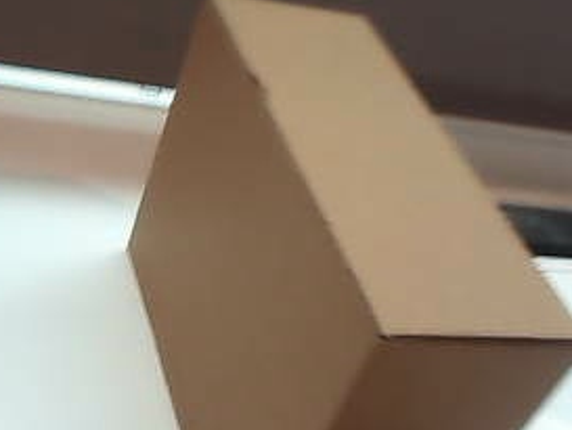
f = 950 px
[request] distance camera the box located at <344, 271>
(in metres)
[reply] I'd estimate 0.339 metres.
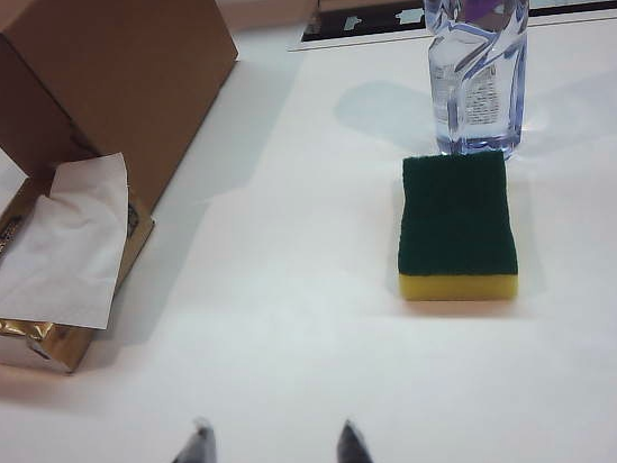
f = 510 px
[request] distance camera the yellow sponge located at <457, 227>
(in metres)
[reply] I'd estimate 0.319 metres.
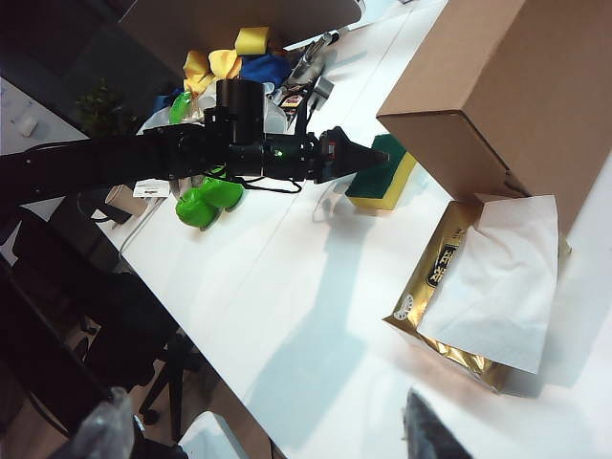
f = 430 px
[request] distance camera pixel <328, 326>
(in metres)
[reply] I'd estimate 0.521 metres.
